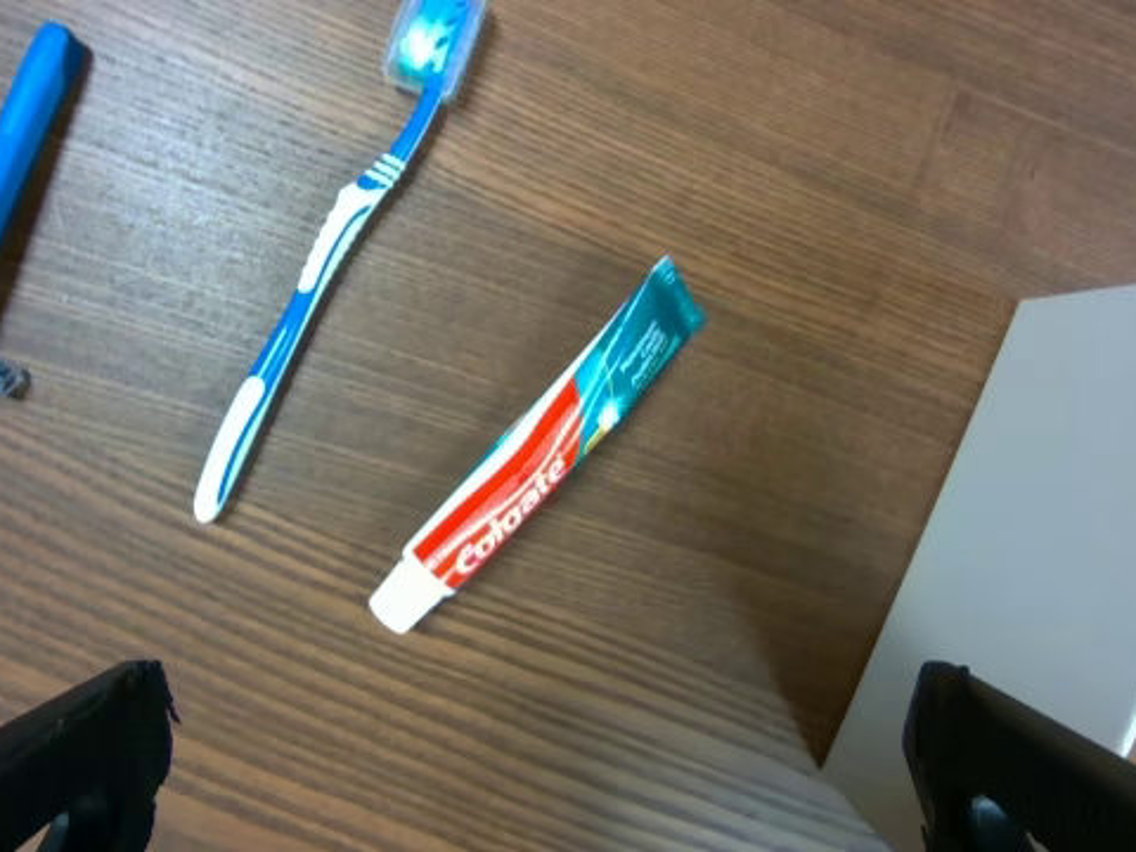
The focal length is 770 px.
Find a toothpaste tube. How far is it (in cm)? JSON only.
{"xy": [545, 446], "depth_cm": 23.7}
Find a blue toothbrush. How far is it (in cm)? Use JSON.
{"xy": [434, 36], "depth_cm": 23.4}
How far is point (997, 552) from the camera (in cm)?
23.3
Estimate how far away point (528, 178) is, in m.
0.252
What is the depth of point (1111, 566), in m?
0.192
